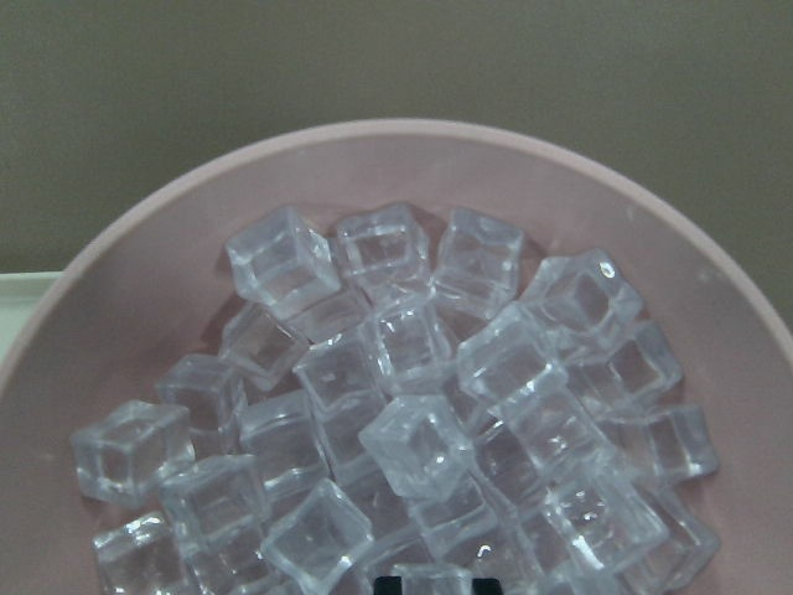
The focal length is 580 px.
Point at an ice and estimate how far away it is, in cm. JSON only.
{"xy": [125, 453], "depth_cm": 15.5}
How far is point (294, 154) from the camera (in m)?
0.131
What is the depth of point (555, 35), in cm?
23.4
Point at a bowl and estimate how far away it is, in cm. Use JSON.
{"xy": [144, 296], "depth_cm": 14.9}
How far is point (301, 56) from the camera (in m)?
0.233
